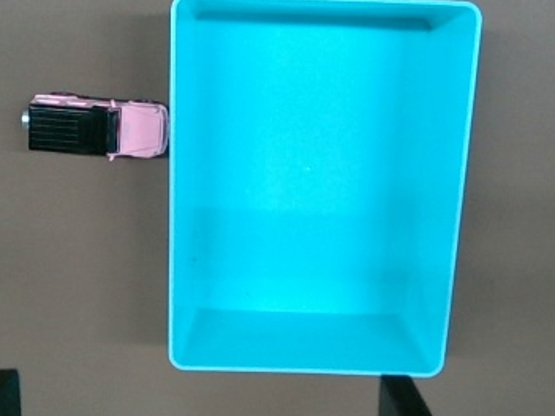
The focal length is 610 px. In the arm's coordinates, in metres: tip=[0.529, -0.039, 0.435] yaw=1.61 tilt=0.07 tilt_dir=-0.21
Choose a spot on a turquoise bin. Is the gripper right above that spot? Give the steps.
Turquoise bin: at (321, 108)
Spot straight below the gripper: (237, 140)
Gap right in the picture ≈ 0.080 m
Gap up in the picture ≈ 0.031 m
Picture right, in the arm's axes = (cos(yaw), sin(yaw)) = (cos(1.61), sin(1.61)) = (-0.039, 0.999)
Picture up, in the arm's axes = (-sin(yaw), cos(yaw)) = (-0.999, -0.039)
Move = gap right × picture right + gap up × picture up = 0.080 × (-0.039, 0.999) + 0.031 × (-0.999, -0.039) = (-0.034, 0.079) m
Goal = tip + move = (0.529, -0.039) + (-0.034, 0.079) = (0.495, 0.040) m
Length of the move = √((-0.034)² + 0.079²) = 0.086 m
Lined up (within 0.02 m)? 0.086 ≥ 0.02, so no
